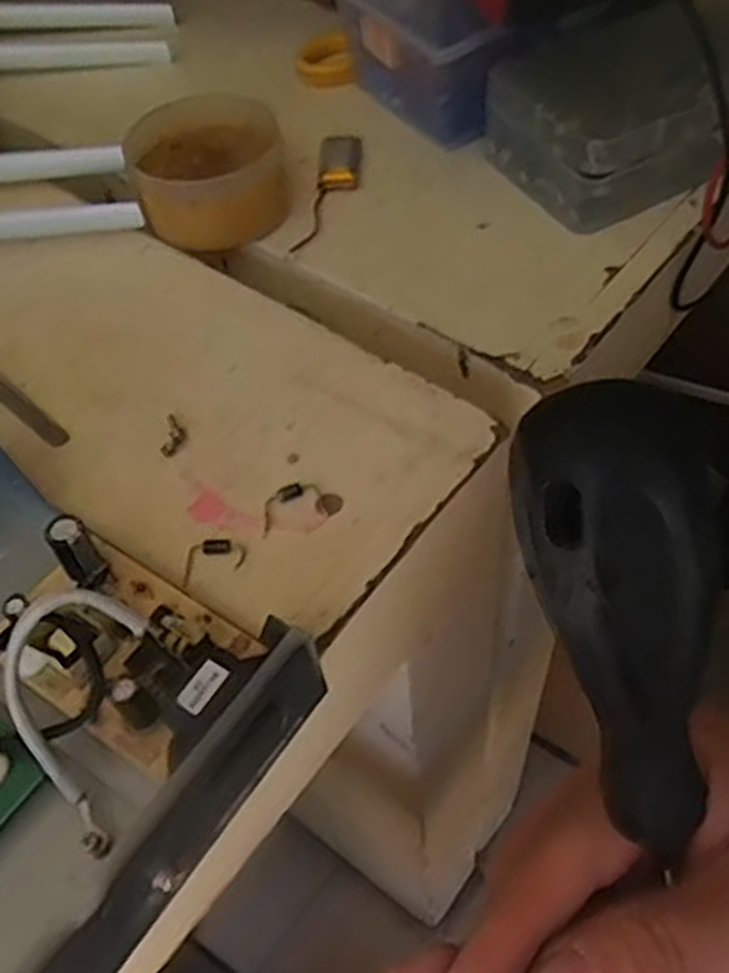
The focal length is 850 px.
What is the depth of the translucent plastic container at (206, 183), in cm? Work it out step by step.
Endpoints: (126, 172), (288, 172)
True size ≈ 7.9 cm
Size in pixels = 288 - 126 = 162 px
Depth = focal length × true size / size in pixels = 850 × 7.9 / 162 = 41.5 cm
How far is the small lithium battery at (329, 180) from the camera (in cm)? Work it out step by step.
Endpoints: (329, 135), (293, 254)
True size ≈ 6.2 cm
Size in pixels = √((329 - 293)² + (254 - 135)²) = 124 px
Depth = focal length × true size / size in pixels = 850 × 6.2 / 124 = 42.5 cm
